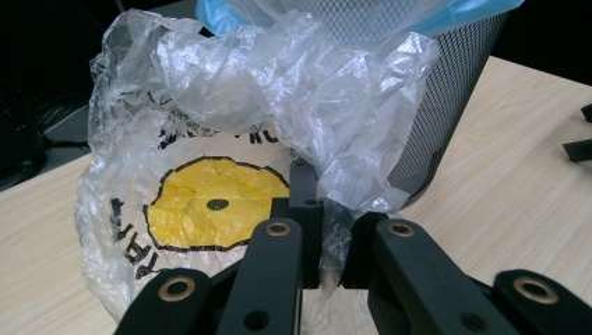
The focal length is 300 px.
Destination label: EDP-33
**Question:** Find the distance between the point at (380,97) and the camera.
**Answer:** About 96 millimeters.

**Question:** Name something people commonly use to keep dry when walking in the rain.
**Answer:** An umbrella

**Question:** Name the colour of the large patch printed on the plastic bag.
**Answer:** Yellow with a black outline

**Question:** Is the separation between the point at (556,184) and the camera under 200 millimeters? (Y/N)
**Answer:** N.

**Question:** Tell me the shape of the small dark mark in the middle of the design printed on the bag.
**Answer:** It is a small oval.

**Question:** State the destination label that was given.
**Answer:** The destination label is EDP-33.

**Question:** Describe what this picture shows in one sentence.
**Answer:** A black gripper is holding a crumpled clear plastic bag with a printed design, next to a dark mesh bin on a light wood-grain surface.

